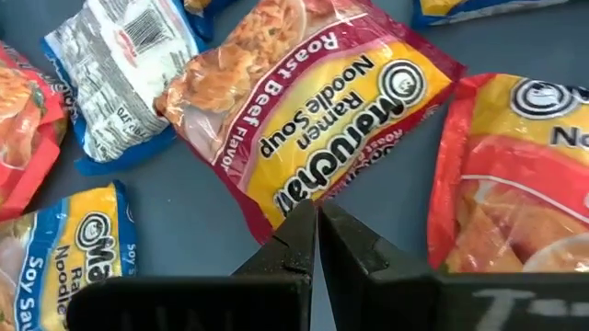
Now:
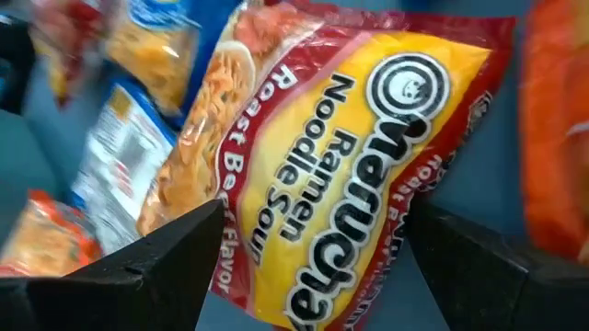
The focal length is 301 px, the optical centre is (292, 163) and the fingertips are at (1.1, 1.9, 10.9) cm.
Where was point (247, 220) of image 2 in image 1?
[272, 125]
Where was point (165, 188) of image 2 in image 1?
[194, 80]
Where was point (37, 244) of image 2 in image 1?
out of view
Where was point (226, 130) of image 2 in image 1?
[275, 63]
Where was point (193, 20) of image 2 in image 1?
out of view
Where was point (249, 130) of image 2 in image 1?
[294, 70]
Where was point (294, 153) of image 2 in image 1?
[321, 94]
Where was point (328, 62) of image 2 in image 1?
[362, 45]
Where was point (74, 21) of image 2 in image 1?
out of view
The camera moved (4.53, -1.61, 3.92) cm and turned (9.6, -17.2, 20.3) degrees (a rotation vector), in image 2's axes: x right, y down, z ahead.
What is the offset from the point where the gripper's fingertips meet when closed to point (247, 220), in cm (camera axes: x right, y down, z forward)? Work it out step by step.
In image 1: (272, 125)
Lens distortion: small
Without the rotation = (272, 125) rotated by (-9.6, 17.2, -20.3) degrees = (359, 168)
Disparity in x = 359 - 247 = 112 px
Pixels from centre = 359 - 292 = 67 px
Depth = (focal length * move right - pixels from centre * move ahead) / disparity = (301 * 4.53 - 67 * 3.92) / 112 = (1363.53 - 262.64) / 112 = 1100.89 / 112 = 9.8 cm
Right of the camera = (x - centre x) * depth / focal length = (247 - 292) * 9.8 / 301 = -1.5 cm
Down from the camera = (y - centre y) * depth / focal length = (220 - 163) * 9.8 / 301 = 1.9 cm
Offset = (right, down, depth) - fingertips = (-1.5, 1.9, 9.8) - (1.1, 1.9, 10.9) = (-2.6, 0.0, -1.1) cm
Between the fingers? maybe
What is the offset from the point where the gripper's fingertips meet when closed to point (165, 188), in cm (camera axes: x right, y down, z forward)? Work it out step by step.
In image 1: (194, 80)
Lens distortion: small
Without the rotation = (194, 80) rotated by (-9.6, 17.2, -20.3) degrees = (275, 155)
Disparity in x = 275 - 165 = 110 px
Pixels from centre = 275 - 292 = -17 px
Depth = (focal length * move right - pixels from centre * move ahead) / disparity = (301 * 4.53 - (-17) * 3.92) / 110 = (1363.53 - (-66.64)) / 110 = 1430.17 / 110 = 13.0 cm
Right of the camera = (x - centre x) * depth / focal length = (165 - 292) * 13.0 / 301 = -5.5 cm
Down from the camera = (y - centre y) * depth / focal length = (188 - 163) * 13.0 / 301 = 1.1 cm
Offset = (right, down, depth) - fingertips = (-5.5, 1.1, 13.0) - (1.1, 1.9, 10.9) = (-6.6, -0.8, 2.1) cm
Between the fingers? no
